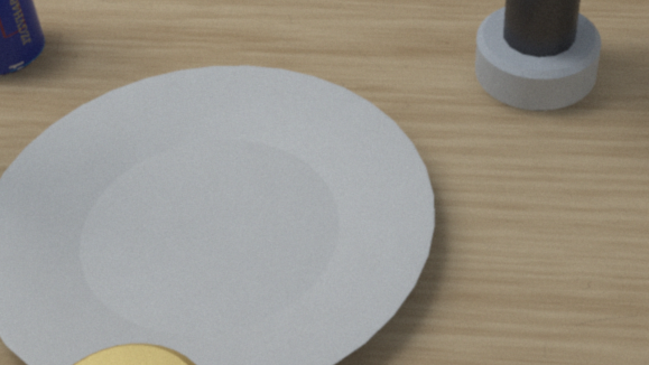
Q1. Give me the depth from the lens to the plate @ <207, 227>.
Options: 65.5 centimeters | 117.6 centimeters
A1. 65.5 centimeters

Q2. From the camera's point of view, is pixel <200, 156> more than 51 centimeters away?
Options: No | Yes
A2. Yes

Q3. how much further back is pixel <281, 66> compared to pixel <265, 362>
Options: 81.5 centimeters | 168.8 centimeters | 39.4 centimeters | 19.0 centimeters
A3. 19.0 centimeters

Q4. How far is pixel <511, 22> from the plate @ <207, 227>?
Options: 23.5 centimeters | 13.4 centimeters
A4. 23.5 centimeters

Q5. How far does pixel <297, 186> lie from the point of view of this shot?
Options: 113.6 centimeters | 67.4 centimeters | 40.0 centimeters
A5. 67.4 centimeters

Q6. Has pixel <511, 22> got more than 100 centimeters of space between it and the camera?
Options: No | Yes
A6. No

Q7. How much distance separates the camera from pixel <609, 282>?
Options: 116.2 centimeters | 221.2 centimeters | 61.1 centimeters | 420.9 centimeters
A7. 61.1 centimeters

